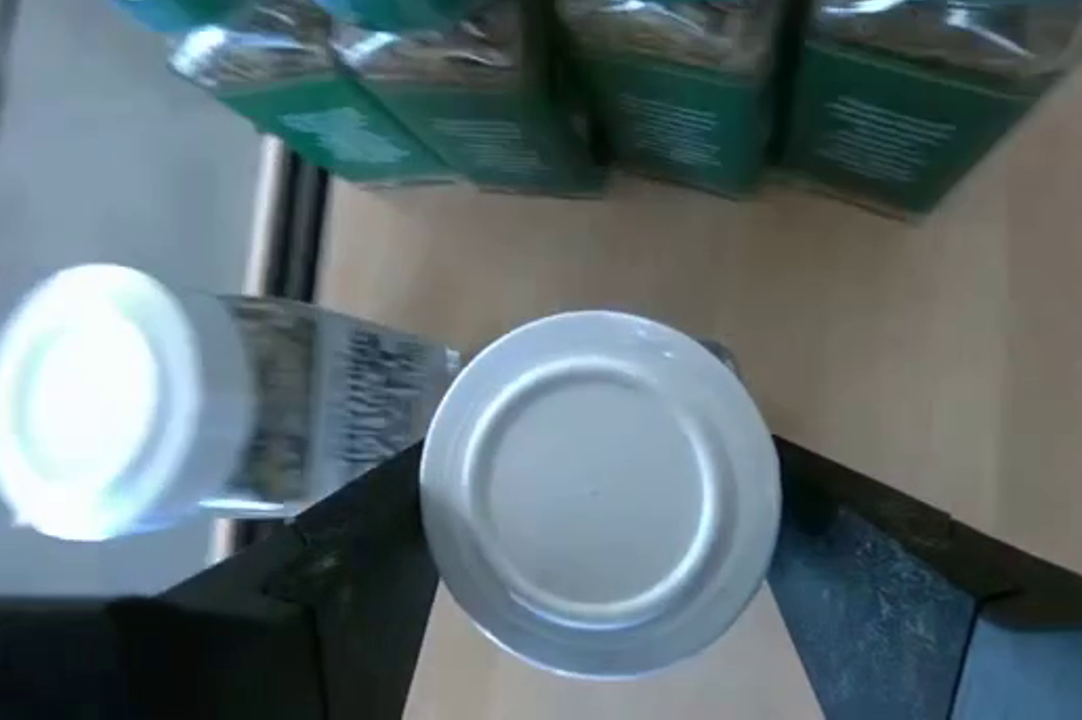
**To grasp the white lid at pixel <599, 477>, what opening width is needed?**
about 4.2 cm

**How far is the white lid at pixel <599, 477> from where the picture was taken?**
about 8.0 cm

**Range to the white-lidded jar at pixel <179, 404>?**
about 9.9 cm

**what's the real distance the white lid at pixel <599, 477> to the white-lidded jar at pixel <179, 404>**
about 6.3 cm

